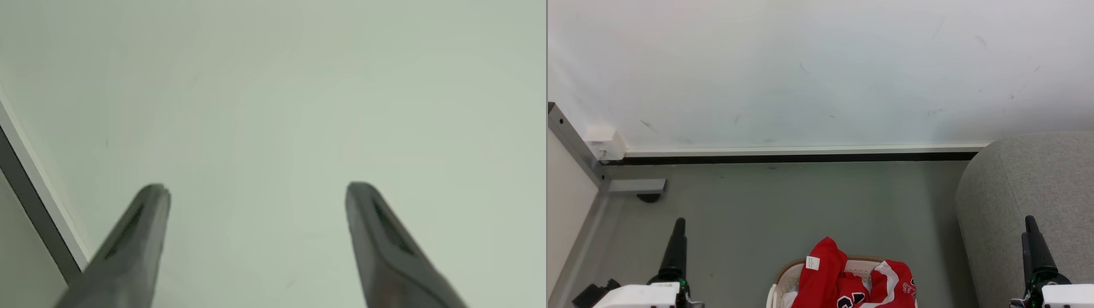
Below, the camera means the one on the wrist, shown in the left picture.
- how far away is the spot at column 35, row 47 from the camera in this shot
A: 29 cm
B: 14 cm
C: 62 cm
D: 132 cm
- C
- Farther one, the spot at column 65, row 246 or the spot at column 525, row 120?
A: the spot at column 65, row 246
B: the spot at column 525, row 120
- A
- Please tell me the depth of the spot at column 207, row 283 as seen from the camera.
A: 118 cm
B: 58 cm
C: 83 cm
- C
